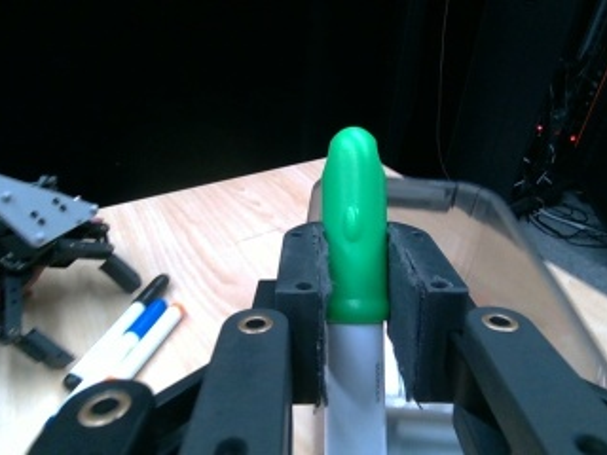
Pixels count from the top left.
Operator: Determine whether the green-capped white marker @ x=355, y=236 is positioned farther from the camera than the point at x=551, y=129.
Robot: no
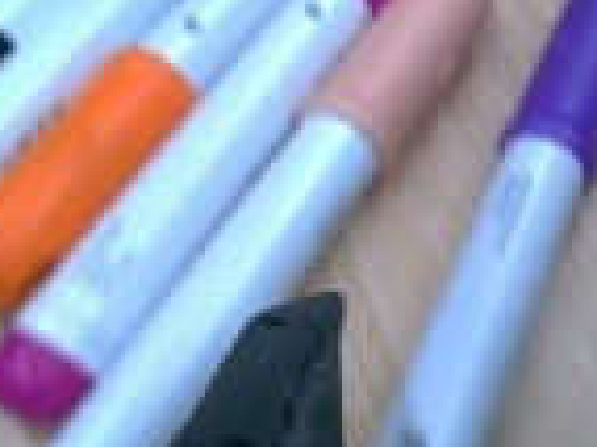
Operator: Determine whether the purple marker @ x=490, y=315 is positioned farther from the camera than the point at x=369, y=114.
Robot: no
